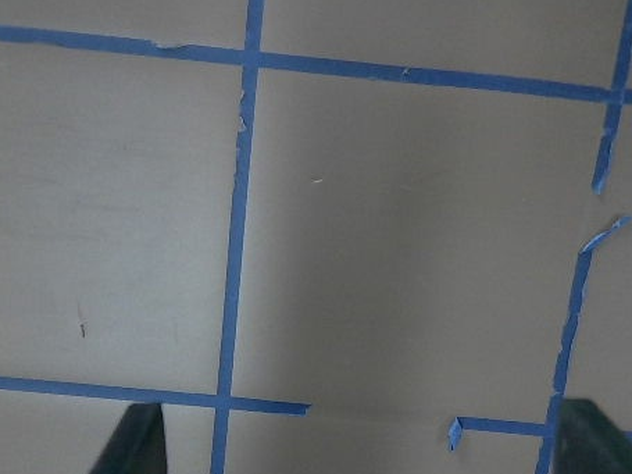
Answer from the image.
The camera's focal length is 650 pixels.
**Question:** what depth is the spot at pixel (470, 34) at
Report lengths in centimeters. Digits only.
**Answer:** 42.2

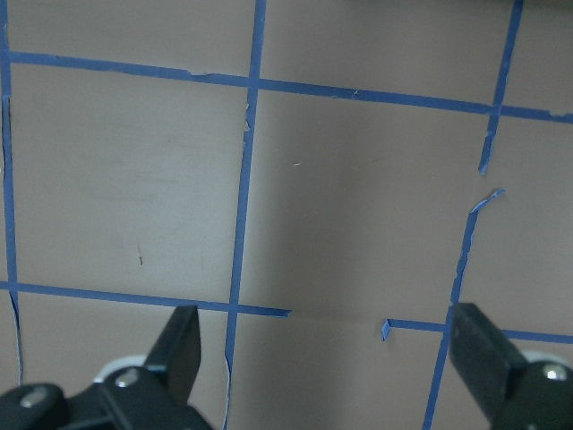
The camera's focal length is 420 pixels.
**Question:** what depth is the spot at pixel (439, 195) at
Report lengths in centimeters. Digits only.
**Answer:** 43.4

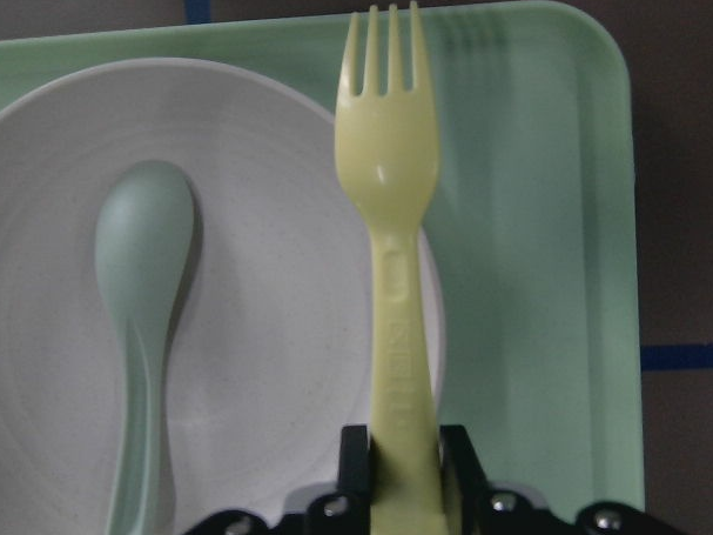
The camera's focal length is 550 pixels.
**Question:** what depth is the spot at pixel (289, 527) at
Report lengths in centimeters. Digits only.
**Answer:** 10.8

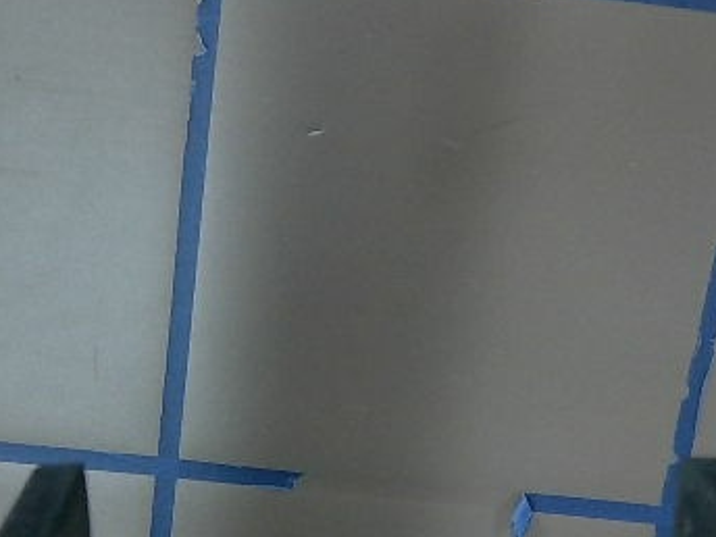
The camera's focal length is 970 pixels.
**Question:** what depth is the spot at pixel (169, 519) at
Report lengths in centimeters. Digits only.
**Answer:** 46.2

